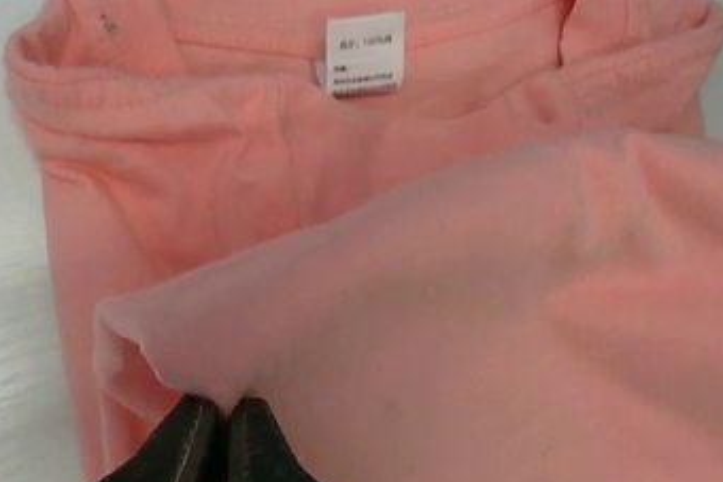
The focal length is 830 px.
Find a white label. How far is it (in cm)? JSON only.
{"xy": [362, 64], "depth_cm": 25.2}
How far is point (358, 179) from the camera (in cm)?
25.3
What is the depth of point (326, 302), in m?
0.176
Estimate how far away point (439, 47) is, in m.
0.274
